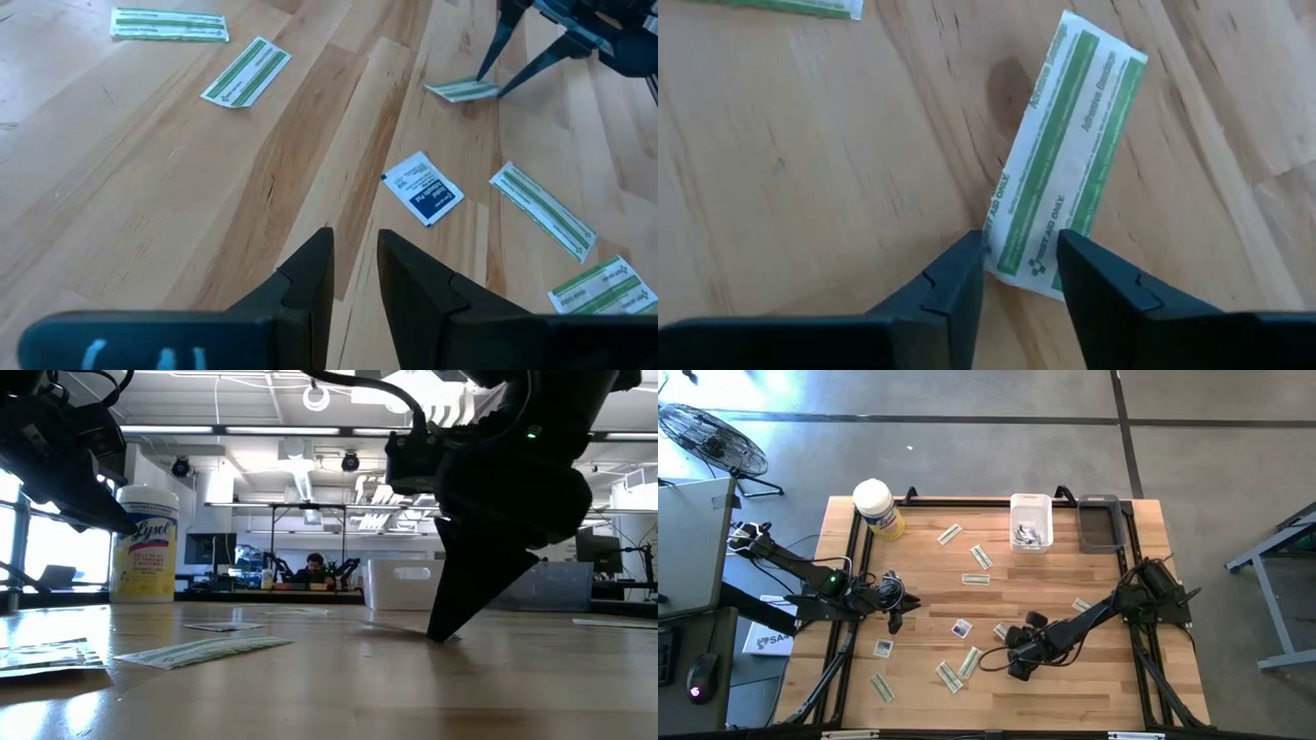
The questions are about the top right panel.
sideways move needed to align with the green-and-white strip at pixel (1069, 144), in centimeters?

My estimate is 1.3 cm to the right.

